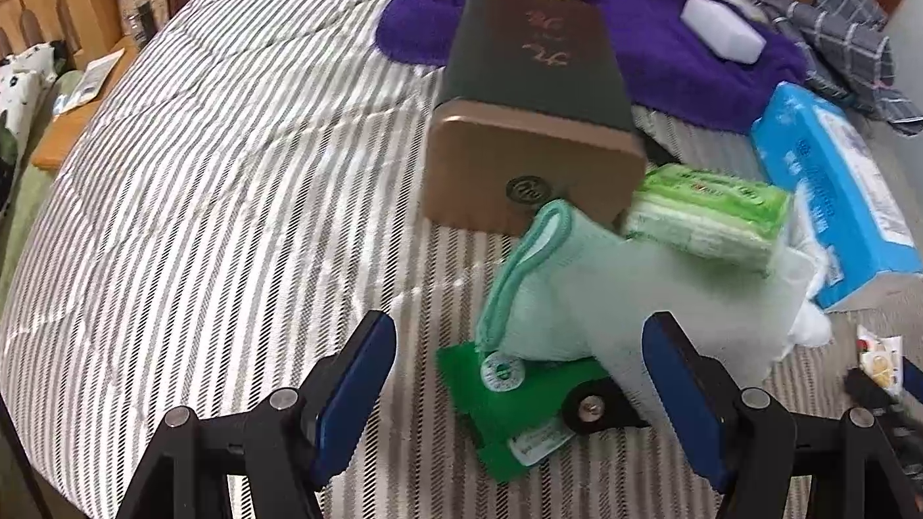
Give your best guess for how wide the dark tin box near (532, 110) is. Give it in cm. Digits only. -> 7.4
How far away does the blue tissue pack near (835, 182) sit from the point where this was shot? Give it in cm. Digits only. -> 19.1
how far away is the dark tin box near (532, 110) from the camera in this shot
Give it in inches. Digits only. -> 5.4
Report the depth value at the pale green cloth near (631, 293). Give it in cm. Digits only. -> 15.2
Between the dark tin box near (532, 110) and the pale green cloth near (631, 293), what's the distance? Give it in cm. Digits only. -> 7.9
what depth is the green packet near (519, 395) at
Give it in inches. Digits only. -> 5.5
